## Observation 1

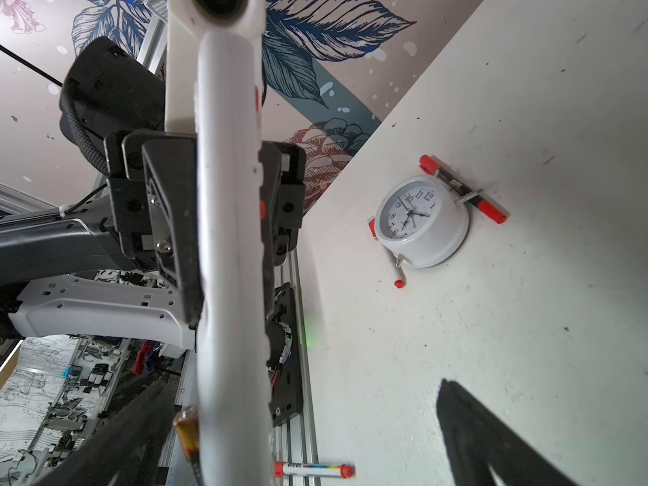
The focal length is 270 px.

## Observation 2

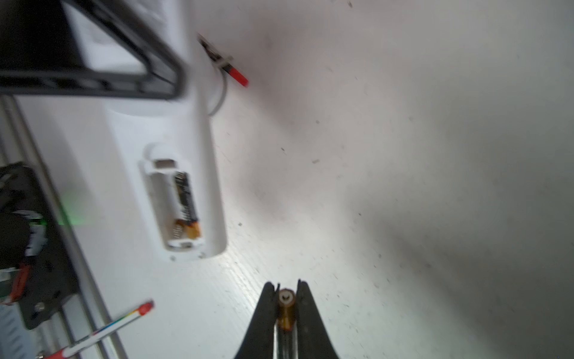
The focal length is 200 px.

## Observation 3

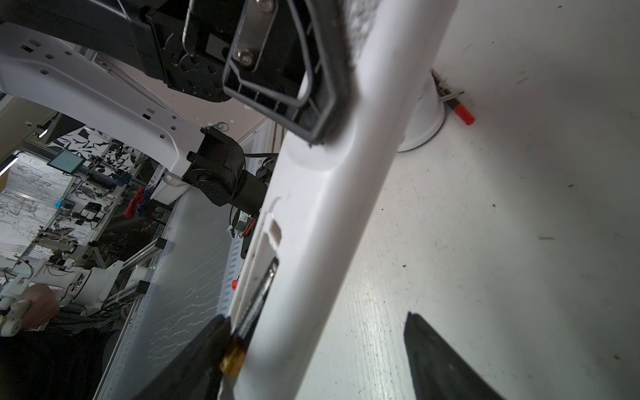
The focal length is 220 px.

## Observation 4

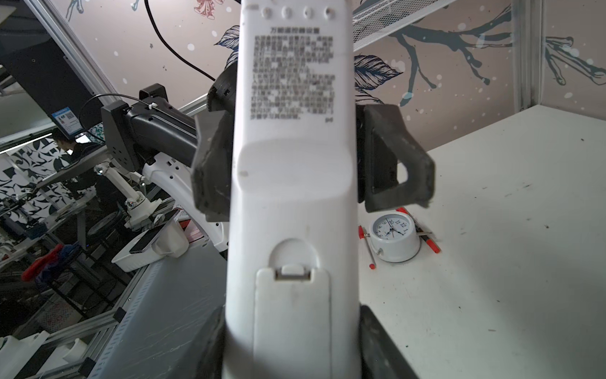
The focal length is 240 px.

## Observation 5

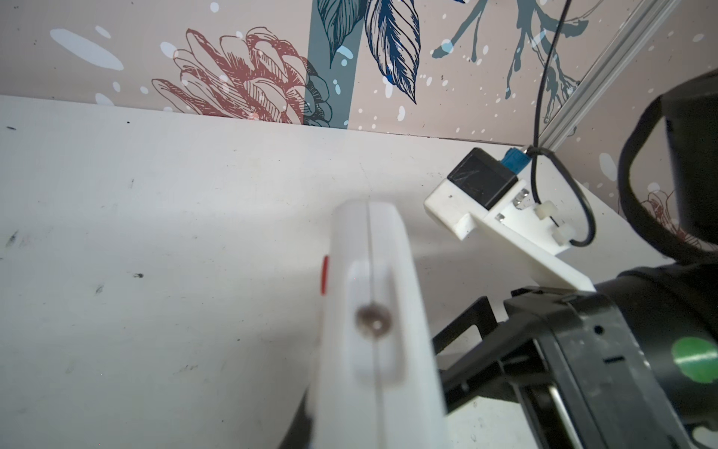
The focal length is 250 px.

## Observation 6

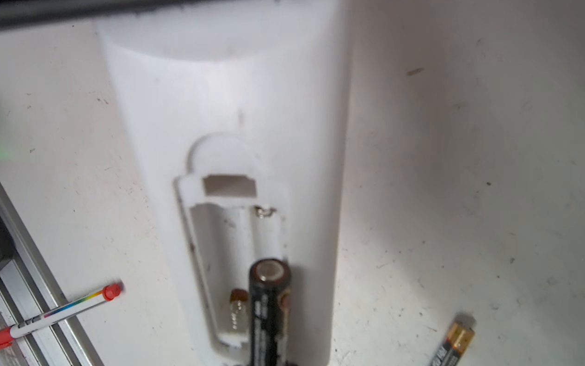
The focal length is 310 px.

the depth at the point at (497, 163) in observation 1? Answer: About 285 millimeters.
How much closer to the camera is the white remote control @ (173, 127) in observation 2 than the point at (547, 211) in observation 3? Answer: 67 millimeters.
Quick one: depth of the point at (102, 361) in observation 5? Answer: About 163 millimeters.
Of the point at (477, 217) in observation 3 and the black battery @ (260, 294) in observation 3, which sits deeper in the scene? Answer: The point at (477, 217) in observation 3.
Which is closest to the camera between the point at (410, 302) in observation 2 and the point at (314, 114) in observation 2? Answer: The point at (410, 302) in observation 2.
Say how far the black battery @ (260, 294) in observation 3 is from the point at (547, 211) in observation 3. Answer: About 216 millimeters.
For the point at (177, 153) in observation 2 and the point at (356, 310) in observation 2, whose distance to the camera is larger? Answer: The point at (356, 310) in observation 2.
